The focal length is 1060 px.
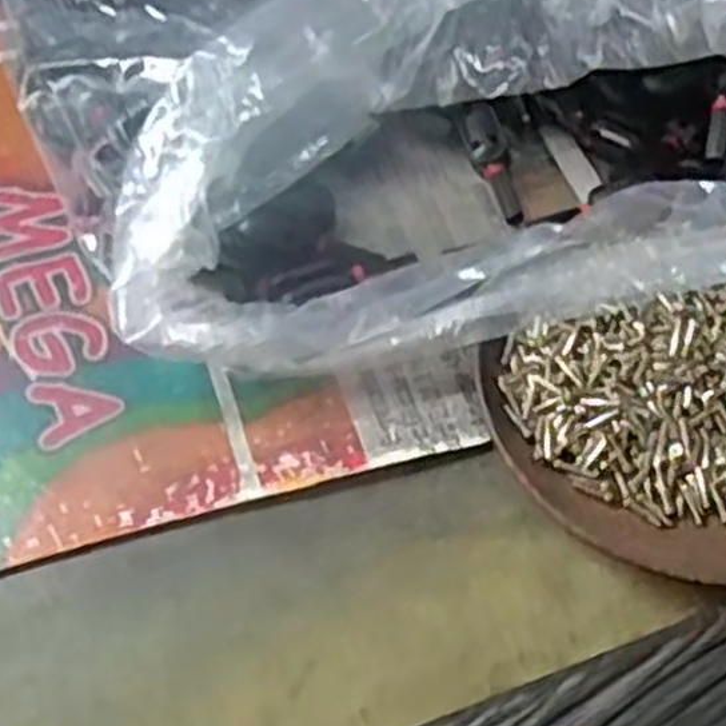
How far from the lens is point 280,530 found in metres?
0.26

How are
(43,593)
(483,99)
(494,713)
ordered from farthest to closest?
1. (483,99)
2. (43,593)
3. (494,713)

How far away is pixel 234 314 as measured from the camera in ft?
0.89

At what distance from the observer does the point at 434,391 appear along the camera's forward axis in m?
0.28

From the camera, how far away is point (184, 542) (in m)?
0.26

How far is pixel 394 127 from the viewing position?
34.2 cm

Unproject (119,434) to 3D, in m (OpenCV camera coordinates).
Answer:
(-0.062, 0.019, 0.279)

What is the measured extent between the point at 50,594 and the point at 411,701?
8.8cm

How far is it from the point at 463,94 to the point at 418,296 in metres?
0.08

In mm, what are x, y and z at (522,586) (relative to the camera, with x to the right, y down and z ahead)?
(40, 55, 258)

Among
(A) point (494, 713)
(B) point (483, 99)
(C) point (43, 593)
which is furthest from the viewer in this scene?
(B) point (483, 99)

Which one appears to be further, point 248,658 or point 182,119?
point 182,119

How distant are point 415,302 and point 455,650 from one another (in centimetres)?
8.8

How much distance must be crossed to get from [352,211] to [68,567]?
0.436 feet

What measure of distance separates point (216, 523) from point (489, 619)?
7.1 centimetres

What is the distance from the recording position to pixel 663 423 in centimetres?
26.7

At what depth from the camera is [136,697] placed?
24.3 centimetres

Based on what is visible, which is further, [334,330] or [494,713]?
[334,330]

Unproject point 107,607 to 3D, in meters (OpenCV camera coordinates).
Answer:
(-0.059, 0.057, 0.253)

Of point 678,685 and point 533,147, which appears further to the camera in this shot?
point 533,147

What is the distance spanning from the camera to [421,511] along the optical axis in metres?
0.27

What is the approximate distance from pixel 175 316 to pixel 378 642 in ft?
0.31

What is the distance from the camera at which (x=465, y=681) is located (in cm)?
24.6
